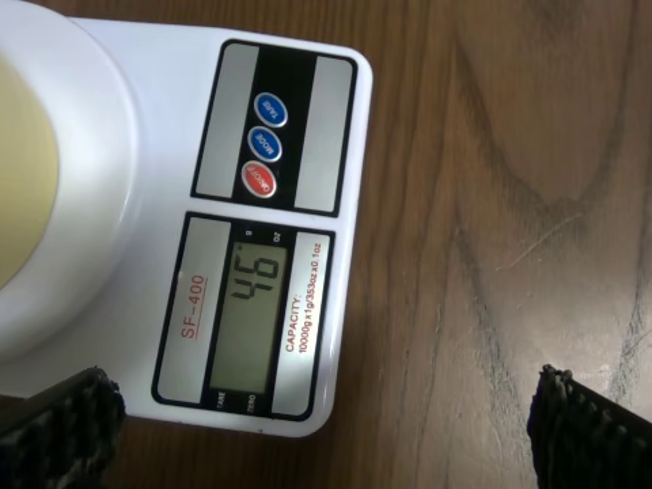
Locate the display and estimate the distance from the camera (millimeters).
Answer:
(247,311), 158 millimeters

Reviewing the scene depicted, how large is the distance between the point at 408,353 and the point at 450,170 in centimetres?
7.6

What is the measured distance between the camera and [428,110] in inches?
7.44

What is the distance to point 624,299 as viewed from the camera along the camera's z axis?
0.17 m

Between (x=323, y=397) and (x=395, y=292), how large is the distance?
4.9cm

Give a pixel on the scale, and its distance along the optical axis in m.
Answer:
[136,136], 0.163 m

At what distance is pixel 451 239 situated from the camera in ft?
0.58

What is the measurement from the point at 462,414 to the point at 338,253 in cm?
7.5

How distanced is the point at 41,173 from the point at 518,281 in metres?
0.17

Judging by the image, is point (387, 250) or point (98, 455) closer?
point (98, 455)

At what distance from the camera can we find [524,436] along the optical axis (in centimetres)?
15.9

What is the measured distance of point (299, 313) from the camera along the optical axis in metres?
0.16

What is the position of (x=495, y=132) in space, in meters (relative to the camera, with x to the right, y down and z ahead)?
(0.071, -0.047, 0.185)

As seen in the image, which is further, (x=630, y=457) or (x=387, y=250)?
(x=387, y=250)

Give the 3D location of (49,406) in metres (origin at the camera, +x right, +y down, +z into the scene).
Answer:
(-0.048, 0.028, 0.077)

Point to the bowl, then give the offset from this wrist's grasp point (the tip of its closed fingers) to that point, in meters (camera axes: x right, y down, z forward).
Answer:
(7,203), offset (-0.087, -0.045, 0.025)

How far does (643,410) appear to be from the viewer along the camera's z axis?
0.518ft

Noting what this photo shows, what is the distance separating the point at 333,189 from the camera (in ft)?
0.55

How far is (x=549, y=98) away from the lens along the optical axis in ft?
0.61

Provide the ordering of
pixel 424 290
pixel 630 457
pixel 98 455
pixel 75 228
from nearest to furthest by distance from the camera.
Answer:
pixel 630 457 < pixel 98 455 < pixel 75 228 < pixel 424 290
